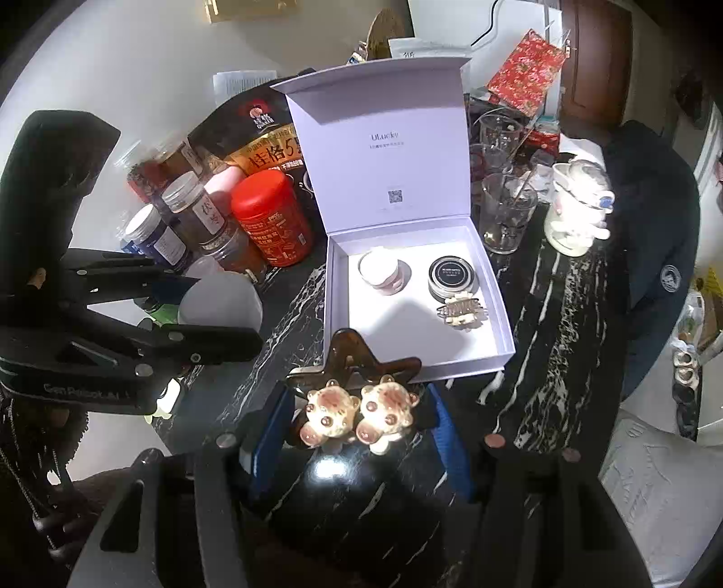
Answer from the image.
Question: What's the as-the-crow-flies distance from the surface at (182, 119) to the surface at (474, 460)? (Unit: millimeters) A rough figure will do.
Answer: Estimated: 523 millimeters.

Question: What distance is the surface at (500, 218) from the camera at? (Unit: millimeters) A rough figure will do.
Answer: About 325 millimeters.

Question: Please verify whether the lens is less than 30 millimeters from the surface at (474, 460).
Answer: no

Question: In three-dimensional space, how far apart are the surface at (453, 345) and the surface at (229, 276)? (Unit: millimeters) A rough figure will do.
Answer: It comes to 279 millimeters.

